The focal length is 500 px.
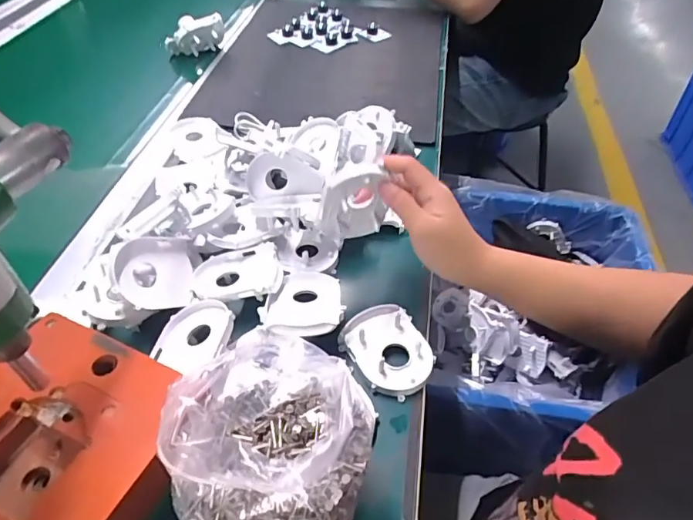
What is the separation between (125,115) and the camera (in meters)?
1.558

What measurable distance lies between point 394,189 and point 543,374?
1.677ft

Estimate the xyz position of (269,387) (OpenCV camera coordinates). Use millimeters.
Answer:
(-51, 85, 331)

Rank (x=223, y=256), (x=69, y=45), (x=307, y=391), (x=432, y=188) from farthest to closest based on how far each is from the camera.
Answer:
(x=69, y=45) > (x=223, y=256) > (x=432, y=188) > (x=307, y=391)

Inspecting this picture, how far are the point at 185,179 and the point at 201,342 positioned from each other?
0.770 ft

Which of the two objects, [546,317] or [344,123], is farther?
[344,123]

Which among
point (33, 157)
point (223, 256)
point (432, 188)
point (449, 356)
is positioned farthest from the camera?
point (449, 356)

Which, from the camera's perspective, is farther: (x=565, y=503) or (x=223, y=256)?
(x=223, y=256)

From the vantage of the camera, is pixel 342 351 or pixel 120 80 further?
pixel 120 80

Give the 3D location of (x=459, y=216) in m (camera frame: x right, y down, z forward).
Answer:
(0.094, -0.036, 0.413)

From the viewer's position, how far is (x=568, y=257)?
0.857 meters

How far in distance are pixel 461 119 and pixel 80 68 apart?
1073mm

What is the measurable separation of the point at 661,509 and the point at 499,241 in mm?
664

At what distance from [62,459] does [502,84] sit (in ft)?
3.303

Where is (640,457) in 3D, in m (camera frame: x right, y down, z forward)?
(0.126, 0.085, 0.212)

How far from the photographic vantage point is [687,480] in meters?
0.197

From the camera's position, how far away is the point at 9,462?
33.6cm

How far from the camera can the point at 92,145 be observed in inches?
63.38

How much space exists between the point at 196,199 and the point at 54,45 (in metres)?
1.130

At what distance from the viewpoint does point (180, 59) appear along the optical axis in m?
0.835

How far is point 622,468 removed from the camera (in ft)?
0.699

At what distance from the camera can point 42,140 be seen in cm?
27.6

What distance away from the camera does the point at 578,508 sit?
0.219m
